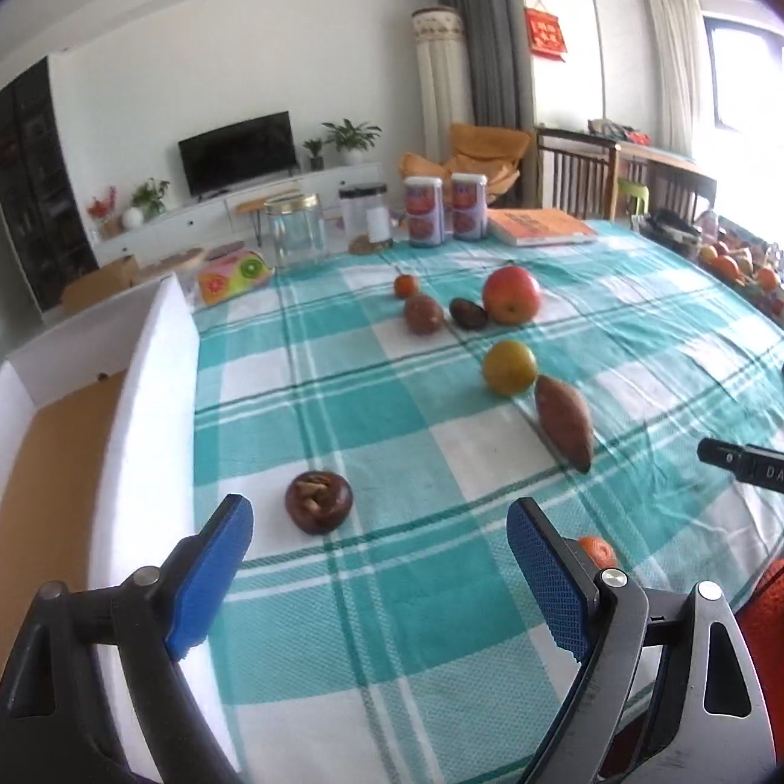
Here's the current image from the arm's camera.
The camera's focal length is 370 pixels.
Operator: Find the distance between the dark fruit and the camera. Report lengths in cm. Just the number.
Robot: 23.2
Operator: Please work out how wide the dark fruit is. Report lengths in cm. Just the number.
Robot: 4.5
Operator: Is it the white box or the checked cloth that's closer to the camera?
Robot: checked cloth
Operator: Report the point-to-point distance between the dark fruit at (319, 502) and the white box at (152, 385). Report lengths in cm. Just the number.
Robot: 15.8
